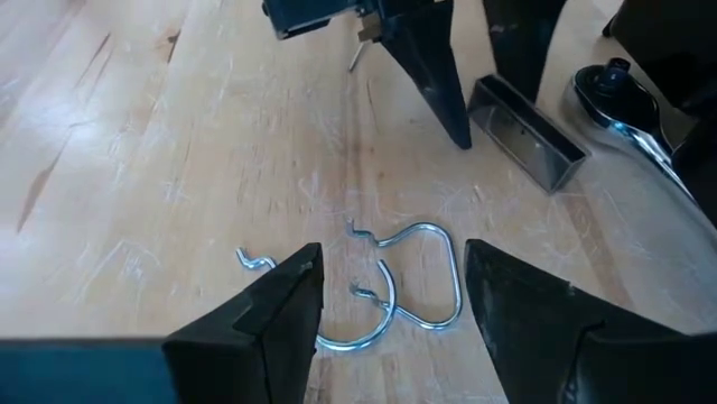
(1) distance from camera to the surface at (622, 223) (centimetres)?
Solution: 16.7 centimetres
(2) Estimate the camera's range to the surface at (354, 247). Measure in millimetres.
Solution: 164 millimetres
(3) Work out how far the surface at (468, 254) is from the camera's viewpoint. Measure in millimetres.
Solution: 103 millimetres
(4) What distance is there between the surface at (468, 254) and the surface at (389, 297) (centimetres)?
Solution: 5.7 centimetres
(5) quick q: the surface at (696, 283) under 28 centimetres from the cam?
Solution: yes
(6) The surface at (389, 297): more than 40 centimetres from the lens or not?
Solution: no
